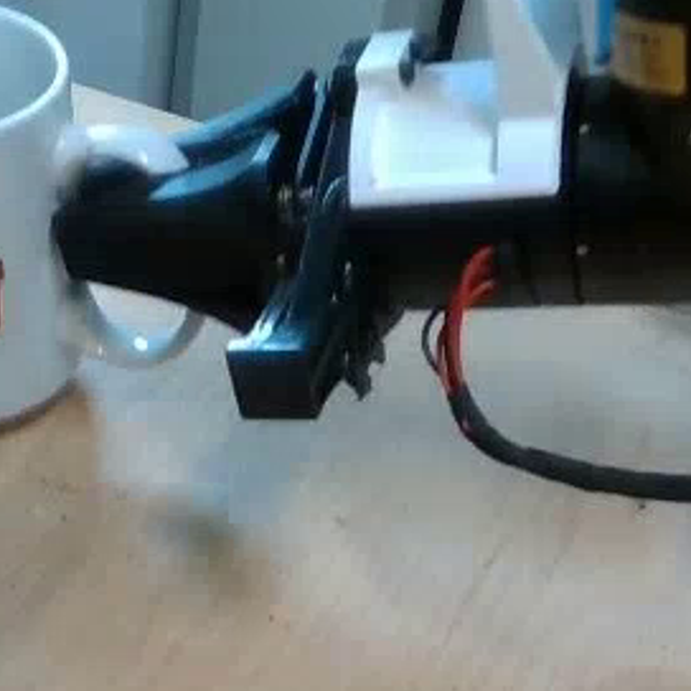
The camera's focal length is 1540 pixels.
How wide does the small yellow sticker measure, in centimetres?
1.5 cm
